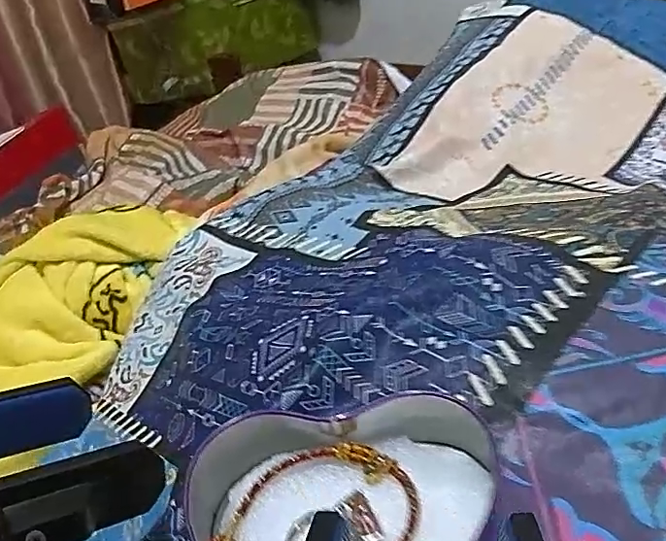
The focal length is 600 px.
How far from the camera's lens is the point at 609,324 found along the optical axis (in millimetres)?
230

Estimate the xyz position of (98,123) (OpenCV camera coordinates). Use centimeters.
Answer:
(-71.9, -46.8, 170.7)

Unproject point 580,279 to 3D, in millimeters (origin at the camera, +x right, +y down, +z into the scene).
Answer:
(112, 1, 259)

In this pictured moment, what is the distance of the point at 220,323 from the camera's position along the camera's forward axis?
319 millimetres

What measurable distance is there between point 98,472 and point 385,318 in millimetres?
156

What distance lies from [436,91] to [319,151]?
0.146 m

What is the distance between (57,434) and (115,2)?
1.597m

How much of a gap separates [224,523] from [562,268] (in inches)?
7.39

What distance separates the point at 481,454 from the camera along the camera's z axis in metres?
0.171

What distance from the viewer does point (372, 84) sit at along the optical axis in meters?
0.971

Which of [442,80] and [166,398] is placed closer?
[166,398]

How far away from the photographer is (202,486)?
0.184 meters

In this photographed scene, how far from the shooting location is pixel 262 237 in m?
0.397

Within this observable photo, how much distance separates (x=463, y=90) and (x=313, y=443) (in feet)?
1.365

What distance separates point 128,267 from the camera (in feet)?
1.571

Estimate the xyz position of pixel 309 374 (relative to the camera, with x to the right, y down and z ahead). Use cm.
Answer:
(-1.0, 4.2, 24.0)

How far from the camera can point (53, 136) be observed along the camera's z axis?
110.8cm

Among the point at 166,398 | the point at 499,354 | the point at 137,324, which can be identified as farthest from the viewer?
the point at 137,324

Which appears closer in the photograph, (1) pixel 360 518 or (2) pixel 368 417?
(1) pixel 360 518

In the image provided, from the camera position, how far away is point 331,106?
3.254 feet

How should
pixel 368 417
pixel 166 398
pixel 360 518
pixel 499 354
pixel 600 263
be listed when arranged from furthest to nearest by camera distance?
1. pixel 166 398
2. pixel 600 263
3. pixel 499 354
4. pixel 368 417
5. pixel 360 518

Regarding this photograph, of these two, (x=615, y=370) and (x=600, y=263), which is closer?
(x=615, y=370)

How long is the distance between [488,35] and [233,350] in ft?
1.477
